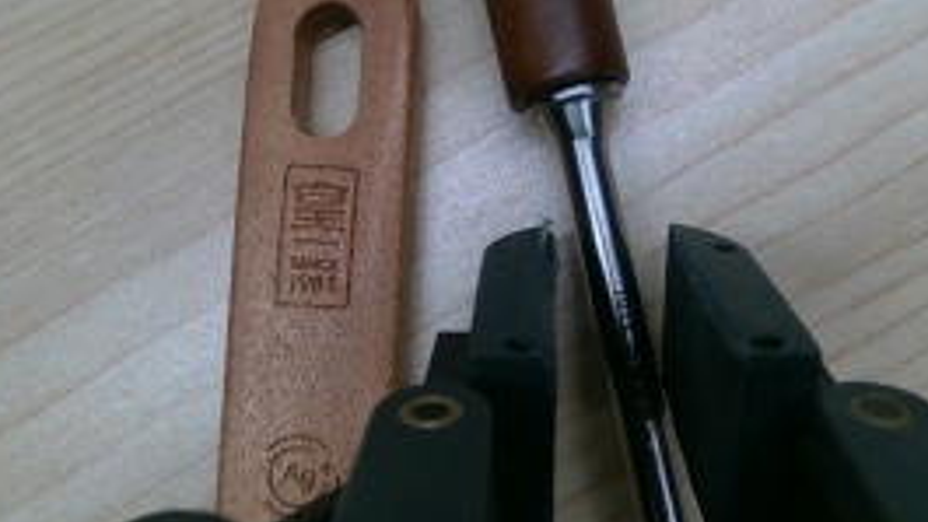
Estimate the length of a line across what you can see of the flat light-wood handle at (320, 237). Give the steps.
Actual size ≈ 2.4 cm
Edges: (235, 231), (403, 243)
Size in the image = √((403 − 235)² + (243 − 231)²) = 168 px
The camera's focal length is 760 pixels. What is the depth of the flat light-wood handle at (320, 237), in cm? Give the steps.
Distance = focal length × actual size ÷ size in the image = 760 × 2.4 ÷ 168 = 10.9 cm
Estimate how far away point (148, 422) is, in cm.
11.7
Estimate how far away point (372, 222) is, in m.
0.108
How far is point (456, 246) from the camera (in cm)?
11.7
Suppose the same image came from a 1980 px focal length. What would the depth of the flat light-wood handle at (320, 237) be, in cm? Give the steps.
Distance = focal length × actual size ÷ size in the image = 1980 × 2.4 ÷ 168 = 28.3 cm
